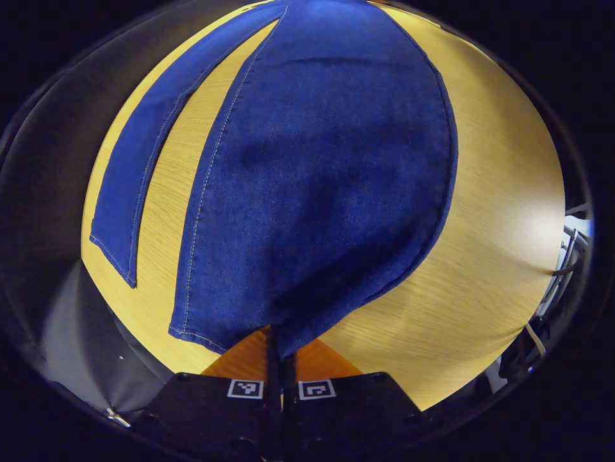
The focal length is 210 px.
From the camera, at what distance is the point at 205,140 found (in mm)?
155

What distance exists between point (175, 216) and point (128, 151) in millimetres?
159

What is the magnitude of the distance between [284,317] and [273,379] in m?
0.066

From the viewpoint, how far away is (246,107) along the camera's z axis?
138 millimetres

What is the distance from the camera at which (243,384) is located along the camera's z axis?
53 millimetres

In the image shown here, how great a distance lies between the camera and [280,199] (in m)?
0.134

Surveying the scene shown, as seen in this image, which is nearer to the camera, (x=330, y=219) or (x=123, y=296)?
(x=330, y=219)

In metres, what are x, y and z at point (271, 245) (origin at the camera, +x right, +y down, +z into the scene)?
(-0.024, 0.011, 0.135)

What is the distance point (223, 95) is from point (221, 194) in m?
0.125

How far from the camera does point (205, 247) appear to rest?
5.87 inches

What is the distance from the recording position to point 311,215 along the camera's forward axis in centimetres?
12.9

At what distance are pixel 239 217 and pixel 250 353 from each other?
0.335 feet

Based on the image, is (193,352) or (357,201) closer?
(357,201)

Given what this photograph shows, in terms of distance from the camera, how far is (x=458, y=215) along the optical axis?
0.109m

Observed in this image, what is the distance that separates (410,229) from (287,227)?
0.078 metres

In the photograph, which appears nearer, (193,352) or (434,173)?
(434,173)

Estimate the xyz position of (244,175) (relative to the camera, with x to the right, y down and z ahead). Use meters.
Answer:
(-0.045, -0.046, 0.139)

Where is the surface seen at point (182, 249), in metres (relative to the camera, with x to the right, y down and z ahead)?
(-0.111, 0.019, 0.158)

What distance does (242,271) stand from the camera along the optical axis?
140mm

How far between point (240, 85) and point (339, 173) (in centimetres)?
14.0

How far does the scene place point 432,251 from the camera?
11.4cm
